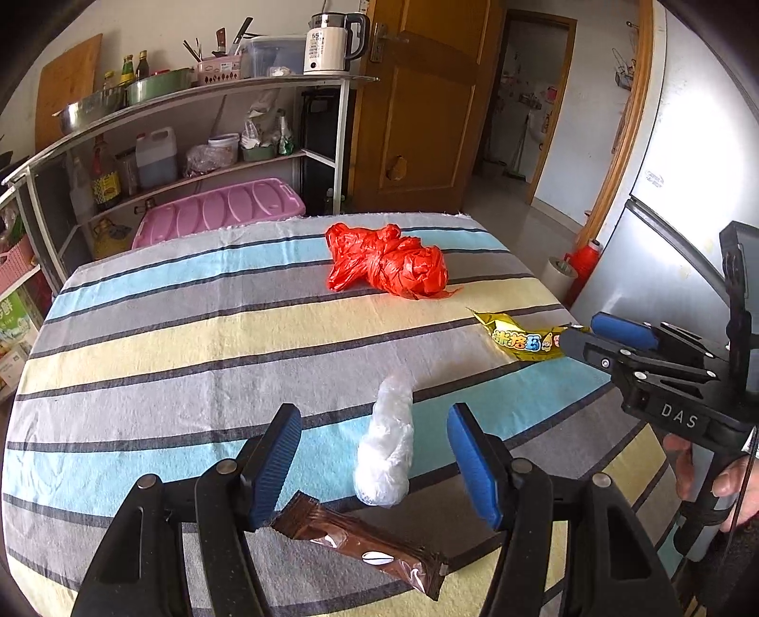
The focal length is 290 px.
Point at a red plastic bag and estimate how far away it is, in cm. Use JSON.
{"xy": [393, 264], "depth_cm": 20.8}
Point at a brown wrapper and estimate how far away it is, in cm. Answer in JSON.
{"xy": [304, 519], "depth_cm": 10.9}
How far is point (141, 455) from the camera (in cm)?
12.0
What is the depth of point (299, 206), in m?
0.76
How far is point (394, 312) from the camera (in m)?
0.23
